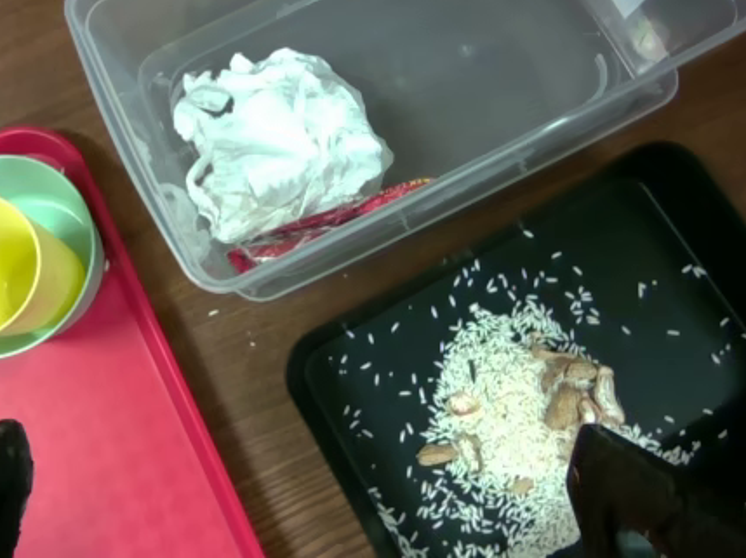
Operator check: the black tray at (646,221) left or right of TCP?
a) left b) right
b
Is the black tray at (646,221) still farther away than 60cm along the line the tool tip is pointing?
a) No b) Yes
a
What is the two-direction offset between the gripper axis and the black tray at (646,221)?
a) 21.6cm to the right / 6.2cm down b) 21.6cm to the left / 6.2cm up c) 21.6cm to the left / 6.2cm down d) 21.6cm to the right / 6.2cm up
a
